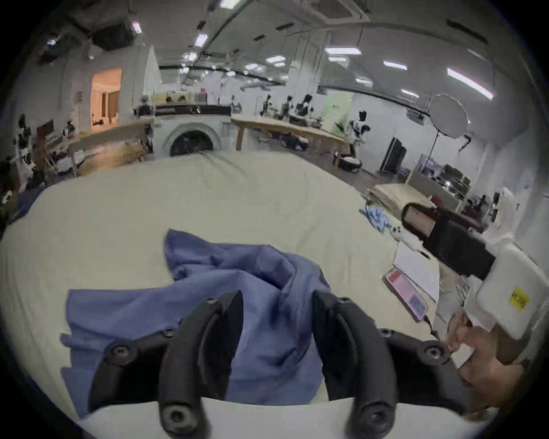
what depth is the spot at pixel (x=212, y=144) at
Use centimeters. 113.3
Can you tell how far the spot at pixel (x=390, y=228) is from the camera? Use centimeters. 54.8
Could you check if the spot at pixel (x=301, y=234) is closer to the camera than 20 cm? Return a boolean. False
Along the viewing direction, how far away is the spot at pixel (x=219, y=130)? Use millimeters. 1077
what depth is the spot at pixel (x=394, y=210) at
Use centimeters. 125.6
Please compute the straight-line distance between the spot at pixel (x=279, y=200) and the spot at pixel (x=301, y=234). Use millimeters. 151
